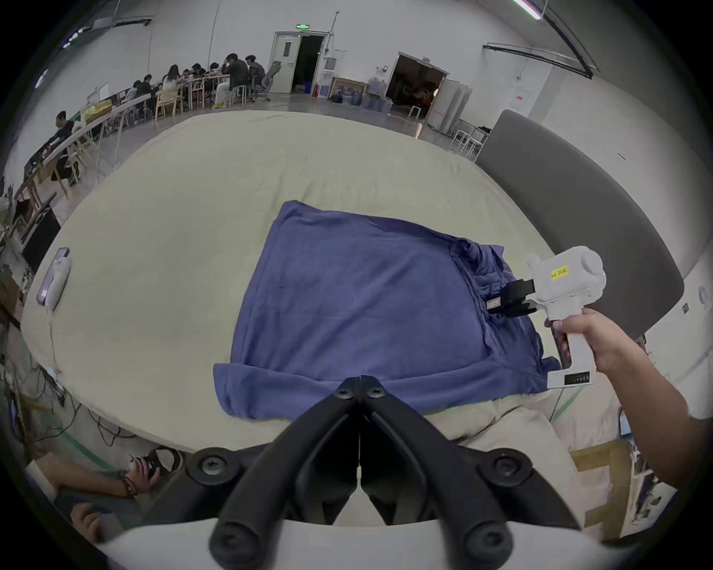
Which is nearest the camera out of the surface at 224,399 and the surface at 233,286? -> Closer: the surface at 224,399
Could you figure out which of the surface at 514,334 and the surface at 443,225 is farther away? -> The surface at 443,225 is further away.
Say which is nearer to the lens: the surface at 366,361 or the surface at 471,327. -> Should be the surface at 366,361.
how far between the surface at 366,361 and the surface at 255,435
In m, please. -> About 0.162 m.
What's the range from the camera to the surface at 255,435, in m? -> Looks like 0.178 m.
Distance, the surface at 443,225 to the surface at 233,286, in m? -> Roughly 0.486 m.
